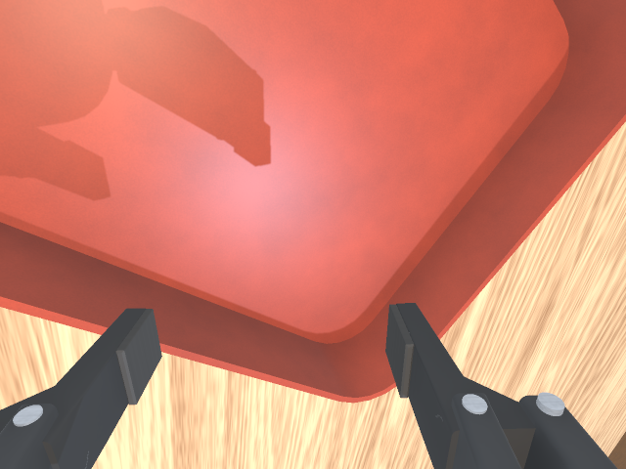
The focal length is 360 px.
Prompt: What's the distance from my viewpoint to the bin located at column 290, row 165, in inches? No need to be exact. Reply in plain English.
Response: The picture puts the bin located at column 290, row 165 at a depth of 7 inches.

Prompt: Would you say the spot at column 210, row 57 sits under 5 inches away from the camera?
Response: nope

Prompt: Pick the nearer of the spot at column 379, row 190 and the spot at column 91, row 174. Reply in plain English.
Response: Between the spot at column 379, row 190 and the spot at column 91, row 174, the lens is nearest to the spot at column 91, row 174.

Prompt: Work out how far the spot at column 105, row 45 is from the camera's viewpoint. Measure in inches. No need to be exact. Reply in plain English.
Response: From where the picture was taken, the spot at column 105, row 45 is about 6 inches away.

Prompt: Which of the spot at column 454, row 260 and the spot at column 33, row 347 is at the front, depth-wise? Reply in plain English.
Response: Between the spot at column 33, row 347 and the spot at column 454, row 260, the nearer to the camera turns out to be the spot at column 33, row 347.

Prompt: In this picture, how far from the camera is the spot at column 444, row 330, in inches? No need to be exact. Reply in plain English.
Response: Along the camera's viewing axis, the spot at column 444, row 330 is 8 inches out.

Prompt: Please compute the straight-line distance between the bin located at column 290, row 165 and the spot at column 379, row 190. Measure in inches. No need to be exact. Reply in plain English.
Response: Straight-line distance, the bin located at column 290, row 165 to the spot at column 379, row 190: 2 inches.

